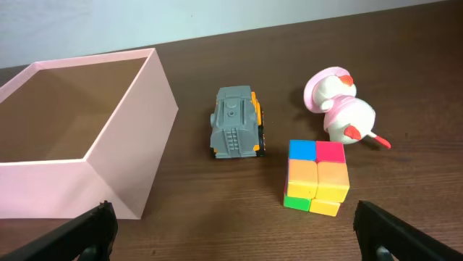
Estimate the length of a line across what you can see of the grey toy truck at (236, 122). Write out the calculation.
Real size: about 8.3 cm
Endpoints: (234, 86), (238, 157)
Size in pixels = sqrt((238 - 234)^2 + (157 - 86)^2) = 71 px
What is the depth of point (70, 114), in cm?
38.1
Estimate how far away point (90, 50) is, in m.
0.60
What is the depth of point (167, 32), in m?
0.57
